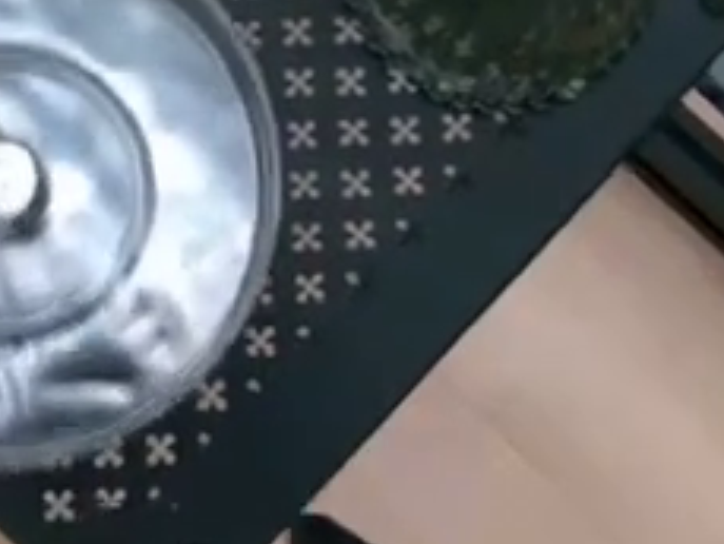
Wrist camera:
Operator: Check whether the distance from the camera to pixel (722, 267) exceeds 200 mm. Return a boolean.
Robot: True
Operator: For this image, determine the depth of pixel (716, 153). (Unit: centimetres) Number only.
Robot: 39
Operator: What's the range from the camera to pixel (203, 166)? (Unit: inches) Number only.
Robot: 8
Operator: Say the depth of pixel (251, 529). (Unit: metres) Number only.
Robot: 0.22
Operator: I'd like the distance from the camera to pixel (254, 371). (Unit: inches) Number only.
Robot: 9
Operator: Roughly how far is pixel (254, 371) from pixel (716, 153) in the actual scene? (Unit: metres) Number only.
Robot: 0.22
